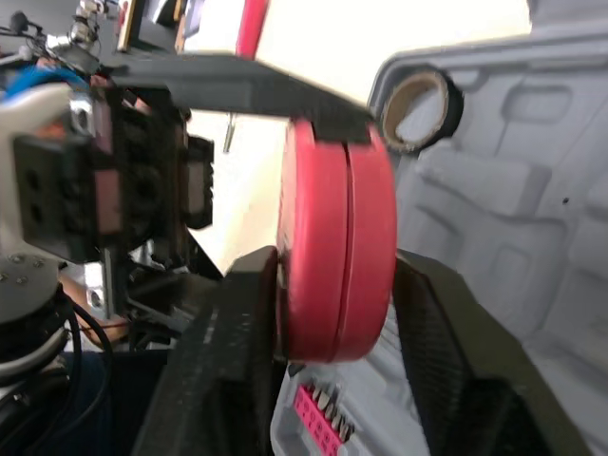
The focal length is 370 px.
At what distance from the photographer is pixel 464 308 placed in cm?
6.8

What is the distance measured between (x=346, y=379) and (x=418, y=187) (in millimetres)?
114

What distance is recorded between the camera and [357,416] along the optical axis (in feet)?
0.646

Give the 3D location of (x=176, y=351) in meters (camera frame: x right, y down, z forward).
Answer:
(-0.021, 0.020, 0.060)

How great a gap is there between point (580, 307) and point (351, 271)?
9.5 centimetres

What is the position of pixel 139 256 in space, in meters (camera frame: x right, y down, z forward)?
(-0.064, 0.010, 0.142)

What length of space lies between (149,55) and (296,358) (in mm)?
93

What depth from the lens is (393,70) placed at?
187 millimetres

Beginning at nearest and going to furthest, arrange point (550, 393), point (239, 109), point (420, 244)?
point (550, 393) → point (239, 109) → point (420, 244)

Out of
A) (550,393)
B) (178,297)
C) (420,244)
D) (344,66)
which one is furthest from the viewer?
(344,66)

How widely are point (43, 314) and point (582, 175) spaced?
25.9cm

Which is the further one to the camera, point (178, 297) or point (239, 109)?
point (178, 297)

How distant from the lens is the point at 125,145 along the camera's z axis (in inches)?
4.56

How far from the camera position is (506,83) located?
0.473ft

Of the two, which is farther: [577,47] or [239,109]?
[577,47]

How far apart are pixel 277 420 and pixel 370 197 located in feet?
0.716

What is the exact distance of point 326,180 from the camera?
0.224ft

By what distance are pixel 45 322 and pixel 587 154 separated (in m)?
0.267

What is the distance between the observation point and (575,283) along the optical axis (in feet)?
0.389

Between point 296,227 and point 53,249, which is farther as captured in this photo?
point 53,249

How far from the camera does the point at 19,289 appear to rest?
18.6cm

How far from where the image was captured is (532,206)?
0.427 ft

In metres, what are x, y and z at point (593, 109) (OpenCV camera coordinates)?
(0.092, -0.039, 0.118)
